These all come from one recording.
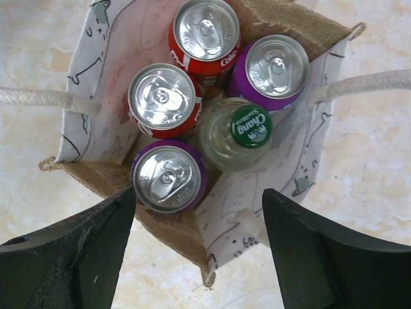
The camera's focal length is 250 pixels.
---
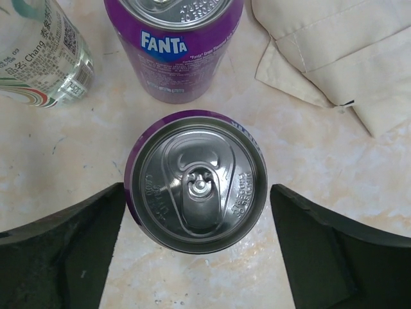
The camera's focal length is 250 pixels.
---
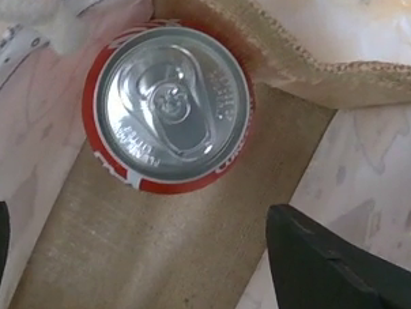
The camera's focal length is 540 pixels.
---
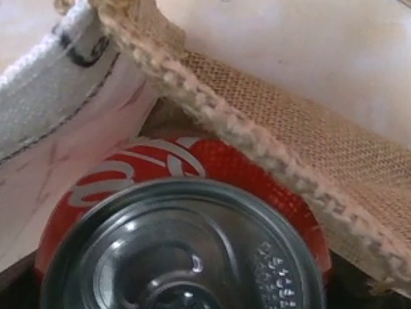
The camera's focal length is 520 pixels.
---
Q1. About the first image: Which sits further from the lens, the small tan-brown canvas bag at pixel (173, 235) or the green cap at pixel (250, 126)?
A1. the small tan-brown canvas bag

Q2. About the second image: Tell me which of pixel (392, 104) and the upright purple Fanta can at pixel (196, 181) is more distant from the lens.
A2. pixel (392, 104)

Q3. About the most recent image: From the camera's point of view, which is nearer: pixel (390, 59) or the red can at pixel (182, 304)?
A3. the red can at pixel (182, 304)

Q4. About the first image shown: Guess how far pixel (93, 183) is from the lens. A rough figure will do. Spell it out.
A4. one hundred seventy millimetres

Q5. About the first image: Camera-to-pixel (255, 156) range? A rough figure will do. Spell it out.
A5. one hundred ninety-one millimetres

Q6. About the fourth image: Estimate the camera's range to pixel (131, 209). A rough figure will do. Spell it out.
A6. ninety-seven millimetres

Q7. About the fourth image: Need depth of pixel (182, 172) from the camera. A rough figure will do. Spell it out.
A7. one hundred one millimetres

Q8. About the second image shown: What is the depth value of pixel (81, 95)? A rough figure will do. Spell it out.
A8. one hundred ninety millimetres

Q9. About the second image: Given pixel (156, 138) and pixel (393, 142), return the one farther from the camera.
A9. pixel (393, 142)

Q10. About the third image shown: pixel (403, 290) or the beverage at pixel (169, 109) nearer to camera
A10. pixel (403, 290)

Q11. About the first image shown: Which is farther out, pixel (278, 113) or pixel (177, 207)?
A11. pixel (278, 113)

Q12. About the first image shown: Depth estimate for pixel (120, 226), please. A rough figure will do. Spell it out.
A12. one hundred twenty-four millimetres

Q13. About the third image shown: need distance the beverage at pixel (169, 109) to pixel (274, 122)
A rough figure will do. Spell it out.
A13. one hundred thirty-three millimetres

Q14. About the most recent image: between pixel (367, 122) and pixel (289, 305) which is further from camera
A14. pixel (367, 122)

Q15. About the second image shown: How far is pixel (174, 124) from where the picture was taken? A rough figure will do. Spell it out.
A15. one hundred nine millimetres

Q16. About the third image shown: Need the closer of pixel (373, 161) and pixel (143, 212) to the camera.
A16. pixel (373, 161)

